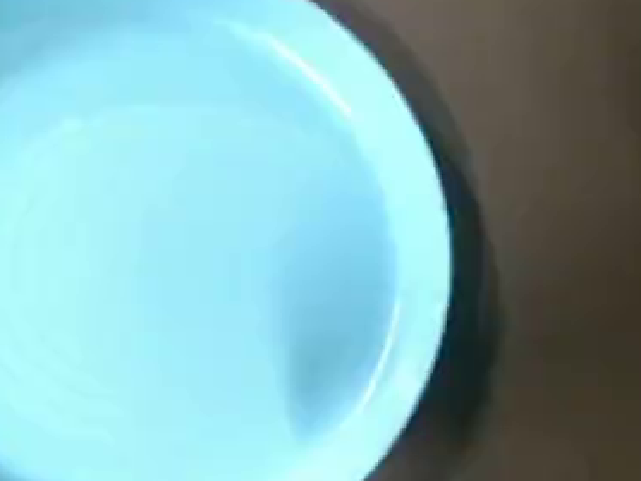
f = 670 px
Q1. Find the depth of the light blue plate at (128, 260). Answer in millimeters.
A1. 197 mm from the camera.

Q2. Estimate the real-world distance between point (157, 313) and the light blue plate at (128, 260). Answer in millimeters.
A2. I'd say 18 mm.

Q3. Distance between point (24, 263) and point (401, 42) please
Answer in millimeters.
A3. That's roughly 135 mm.

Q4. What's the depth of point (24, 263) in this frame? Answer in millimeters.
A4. Around 194 mm.

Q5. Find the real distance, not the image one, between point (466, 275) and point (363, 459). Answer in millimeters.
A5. Roughly 66 mm in a straight line.

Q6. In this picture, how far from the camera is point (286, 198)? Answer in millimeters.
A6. About 206 mm from the camera.

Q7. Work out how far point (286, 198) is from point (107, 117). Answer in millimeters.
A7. Straight line: 58 mm.

